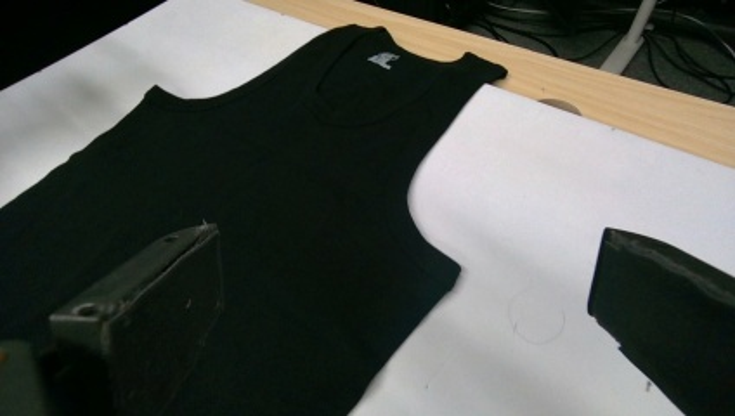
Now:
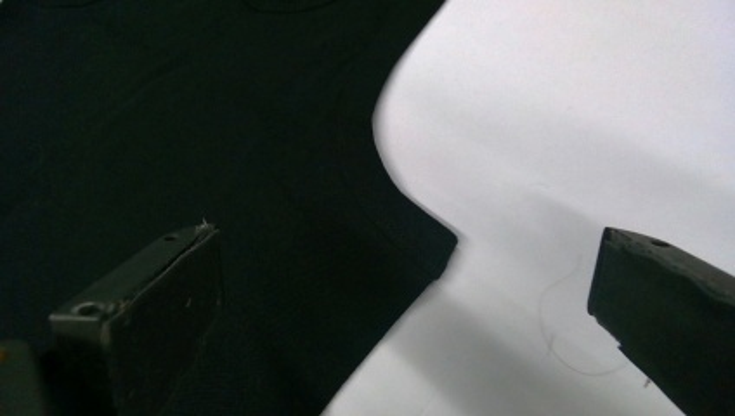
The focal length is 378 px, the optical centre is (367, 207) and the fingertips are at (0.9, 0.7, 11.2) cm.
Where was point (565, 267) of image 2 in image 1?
[524, 286]
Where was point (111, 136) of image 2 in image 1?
[230, 200]
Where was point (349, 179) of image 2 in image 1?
[392, 230]
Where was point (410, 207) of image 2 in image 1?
[429, 247]
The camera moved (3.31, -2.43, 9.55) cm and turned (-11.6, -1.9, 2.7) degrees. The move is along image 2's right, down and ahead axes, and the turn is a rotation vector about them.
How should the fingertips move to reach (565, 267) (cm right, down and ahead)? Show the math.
In image 1: (524, 286)
Lens distortion: small
With the camera's turn undone = (524, 286) rotated by (11.6, 1.9, -2.7) degrees = (537, 201)
Shift in y = 201 - 267 = -66 px
Pixels from centre = 201 - 207 = -6 px
Depth = (focal length * move down - pixels from centre * move ahead) / shift = (378 * (-2.43) - (-6) * 9.55) / (-66) = (-918.54 - (-57.3)) / (-66) = -861.24 / (-66) = 13.0 cm
Right of the camera = (x - centre x) * depth / focal length = (565 - 367) * 13.0 / 378 = 6.8 cm
Down from the camera = (y - centre y) * depth / focal length = (267 - 207) * 13.0 / 378 = 2.1 cm
Offset = (right, down, depth) - fingertips = (6.8, 2.1, 13.0) - (0.9, 0.7, 11.2) = (5.9, 1.4, 1.8) cm
Between the fingers? no
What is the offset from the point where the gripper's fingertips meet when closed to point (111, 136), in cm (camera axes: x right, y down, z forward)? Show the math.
In image 1: (230, 200)
Lens distortion: small
With the camera's turn undone = (230, 200) rotated by (11.6, 1.9, -2.7) degrees = (239, 129)
Shift in x = 239 - 111 = 128 px
Pixels from centre = 239 - 367 = -128 px
Depth = (focal length * move right - pixels from centre * move ahead) / shift = (378 * 3.31 - (-128) * 9.55) / 128 = (1251.18 - (-1222.4)) / 128 = 2473.58 / 128 = 19.3 cm
Right of the camera = (x - centre x) * depth / focal length = (111 - 367) * 19.3 / 378 = -13.1 cm
Down from the camera = (y - centre y) * depth / focal length = (136 - 207) * 19.3 / 378 = -3.6 cm
Offset = (right, down, depth) - fingertips = (-13.1, -3.6, 19.3) - (0.9, 0.7, 11.2) = (-14.0, -4.3, 8.1) cm
Between the fingers? no
